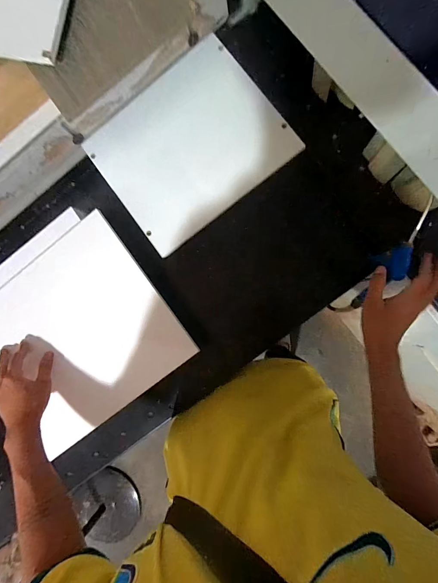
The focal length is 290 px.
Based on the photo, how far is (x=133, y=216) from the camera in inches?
25.31

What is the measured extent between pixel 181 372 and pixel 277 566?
0.47 metres

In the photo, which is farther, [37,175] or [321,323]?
[321,323]

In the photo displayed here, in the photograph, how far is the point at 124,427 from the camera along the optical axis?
0.66 metres

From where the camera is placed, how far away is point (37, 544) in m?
0.39

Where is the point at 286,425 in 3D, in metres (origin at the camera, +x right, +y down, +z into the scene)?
(0.095, 0.189, 0.412)

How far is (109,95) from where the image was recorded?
0.57m

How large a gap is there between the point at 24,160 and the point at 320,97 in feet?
1.94

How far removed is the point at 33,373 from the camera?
0.55 metres

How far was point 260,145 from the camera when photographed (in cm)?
59.9

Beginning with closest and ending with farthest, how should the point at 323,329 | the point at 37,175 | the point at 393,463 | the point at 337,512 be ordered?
the point at 337,512 → the point at 393,463 → the point at 37,175 → the point at 323,329

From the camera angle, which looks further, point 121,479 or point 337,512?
point 121,479

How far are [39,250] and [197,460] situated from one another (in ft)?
1.70

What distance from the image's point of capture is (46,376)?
0.56 metres

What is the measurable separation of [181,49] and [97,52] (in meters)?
0.15

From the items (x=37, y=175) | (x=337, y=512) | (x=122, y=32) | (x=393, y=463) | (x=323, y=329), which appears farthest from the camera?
(x=323, y=329)

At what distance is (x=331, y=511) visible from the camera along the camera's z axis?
24.2 centimetres

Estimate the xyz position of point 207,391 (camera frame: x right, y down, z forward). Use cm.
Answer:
(-2.6, 22.3, 65.6)

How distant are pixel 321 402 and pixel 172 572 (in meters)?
0.35

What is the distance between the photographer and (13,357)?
0.56 metres

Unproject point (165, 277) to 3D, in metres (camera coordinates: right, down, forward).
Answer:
(-0.117, -0.030, 0.646)

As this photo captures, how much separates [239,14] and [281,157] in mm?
273

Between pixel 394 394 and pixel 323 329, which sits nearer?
pixel 394 394
